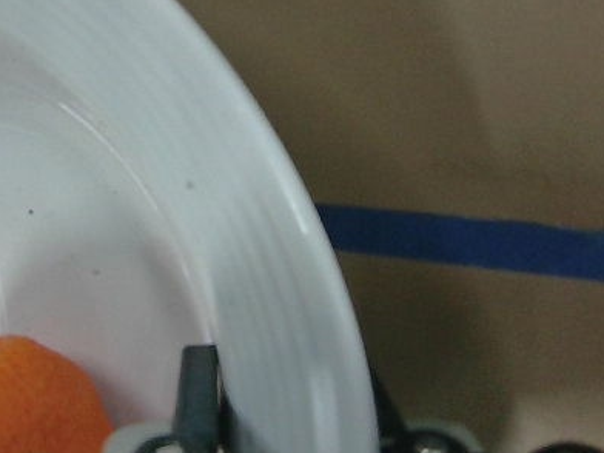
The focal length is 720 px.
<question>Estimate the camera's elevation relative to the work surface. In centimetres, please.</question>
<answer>roughly 13.1 centimeters</answer>
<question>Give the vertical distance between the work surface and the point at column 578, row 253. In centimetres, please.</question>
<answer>roughly 0.0 centimeters</answer>
